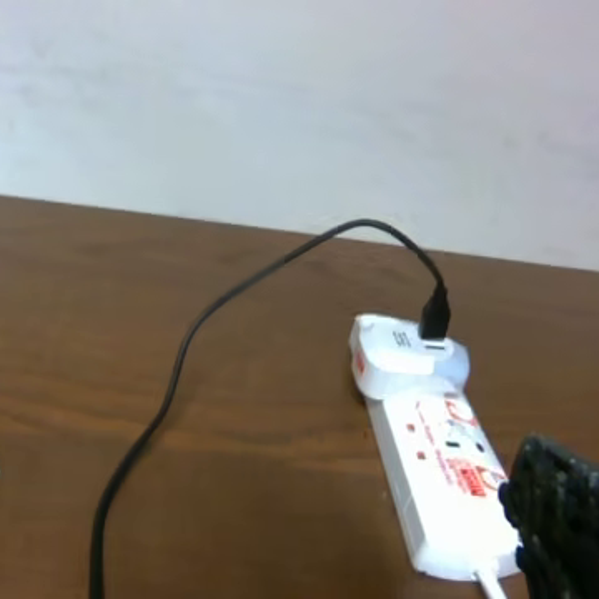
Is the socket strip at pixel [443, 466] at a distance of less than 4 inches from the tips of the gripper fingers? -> No
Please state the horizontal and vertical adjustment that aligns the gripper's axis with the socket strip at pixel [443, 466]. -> Right 4.8 inches, down 5.7 inches
